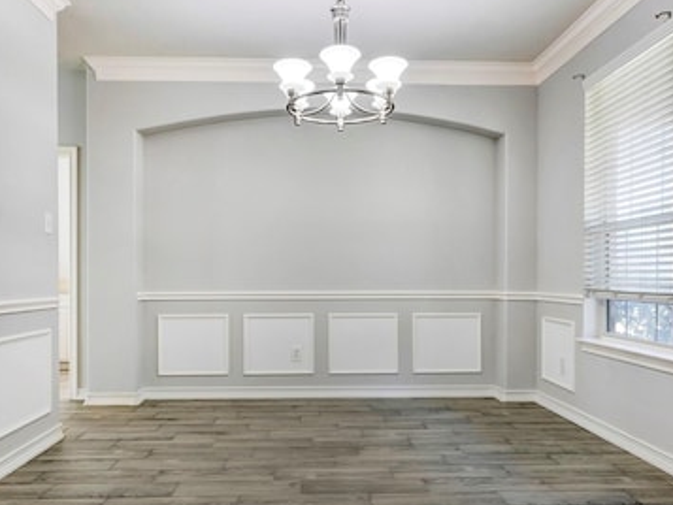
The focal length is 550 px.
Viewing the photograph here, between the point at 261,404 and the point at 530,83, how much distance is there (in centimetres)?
347

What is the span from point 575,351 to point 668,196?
1357mm

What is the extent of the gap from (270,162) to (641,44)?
2.79m

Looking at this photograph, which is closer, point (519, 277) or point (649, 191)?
point (649, 191)

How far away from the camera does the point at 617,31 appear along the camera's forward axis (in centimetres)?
354

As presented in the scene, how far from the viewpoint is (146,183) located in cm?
466

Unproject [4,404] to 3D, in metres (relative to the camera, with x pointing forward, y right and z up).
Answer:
(2.83, -1.77, -0.81)

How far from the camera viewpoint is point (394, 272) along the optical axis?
15.7ft

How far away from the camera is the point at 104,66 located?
4.38 metres

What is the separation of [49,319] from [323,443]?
1.87 metres

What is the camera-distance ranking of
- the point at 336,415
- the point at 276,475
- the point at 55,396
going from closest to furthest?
the point at 276,475, the point at 55,396, the point at 336,415

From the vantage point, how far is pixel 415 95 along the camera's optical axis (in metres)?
4.62

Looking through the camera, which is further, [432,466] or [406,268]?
[406,268]

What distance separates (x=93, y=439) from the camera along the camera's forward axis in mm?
3452

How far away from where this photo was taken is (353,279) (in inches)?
188

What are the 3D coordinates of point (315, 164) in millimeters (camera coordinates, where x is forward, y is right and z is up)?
(4762, -188, 749)

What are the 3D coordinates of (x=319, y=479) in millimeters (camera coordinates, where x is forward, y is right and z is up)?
(2773, -91, -1167)

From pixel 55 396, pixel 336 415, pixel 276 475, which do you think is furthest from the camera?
pixel 336 415

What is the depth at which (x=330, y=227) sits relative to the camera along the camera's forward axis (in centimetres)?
475

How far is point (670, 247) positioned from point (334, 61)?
2.08m

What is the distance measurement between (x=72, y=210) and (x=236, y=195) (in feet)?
4.49

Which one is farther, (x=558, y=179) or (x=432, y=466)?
(x=558, y=179)

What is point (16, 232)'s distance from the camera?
2.93 metres
